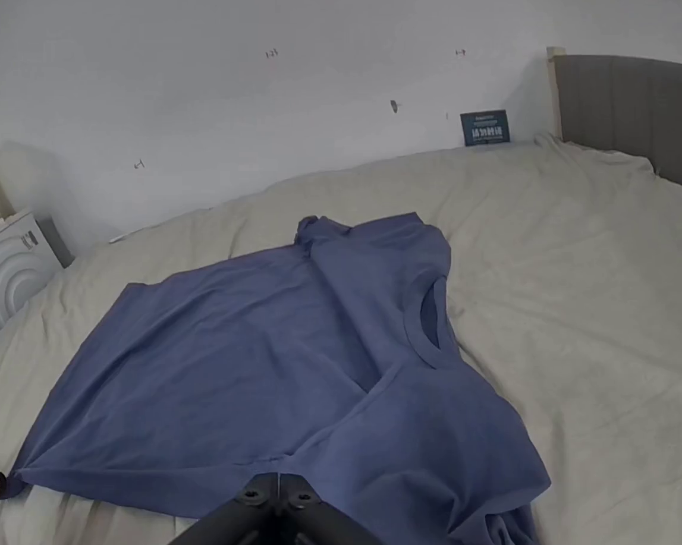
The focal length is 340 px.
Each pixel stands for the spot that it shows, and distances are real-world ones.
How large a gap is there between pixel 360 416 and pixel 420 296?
0.174 meters

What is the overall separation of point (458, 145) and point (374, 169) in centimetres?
37.3

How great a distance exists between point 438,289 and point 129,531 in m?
0.418

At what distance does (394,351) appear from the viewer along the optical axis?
33.3cm

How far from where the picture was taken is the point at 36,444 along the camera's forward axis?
283 mm

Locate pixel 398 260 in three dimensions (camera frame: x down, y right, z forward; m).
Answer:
(-0.018, 0.080, 0.467)

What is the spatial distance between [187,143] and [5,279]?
930 millimetres

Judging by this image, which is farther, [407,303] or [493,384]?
[407,303]

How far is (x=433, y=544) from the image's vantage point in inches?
6.62

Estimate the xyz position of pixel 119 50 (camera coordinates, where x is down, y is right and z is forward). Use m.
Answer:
(-0.890, -0.759, 0.923)

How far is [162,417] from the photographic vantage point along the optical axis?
1.023ft

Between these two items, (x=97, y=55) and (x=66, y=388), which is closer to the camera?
(x=66, y=388)

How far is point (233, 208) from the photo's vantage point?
999mm

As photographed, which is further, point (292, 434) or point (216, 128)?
point (216, 128)

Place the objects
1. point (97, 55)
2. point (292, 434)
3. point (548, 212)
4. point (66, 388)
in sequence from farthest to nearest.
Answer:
point (97, 55)
point (548, 212)
point (66, 388)
point (292, 434)

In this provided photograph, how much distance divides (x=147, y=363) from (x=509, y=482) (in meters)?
0.440

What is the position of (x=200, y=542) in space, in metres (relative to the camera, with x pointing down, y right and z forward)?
(0.061, -0.030, 0.055)

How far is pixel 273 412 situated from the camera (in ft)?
0.982

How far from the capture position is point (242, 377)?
348 mm

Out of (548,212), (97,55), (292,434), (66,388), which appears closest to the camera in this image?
(292,434)

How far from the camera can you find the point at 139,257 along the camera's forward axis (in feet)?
2.766

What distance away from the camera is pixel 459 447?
214 millimetres

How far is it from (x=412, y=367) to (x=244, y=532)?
10.32 inches
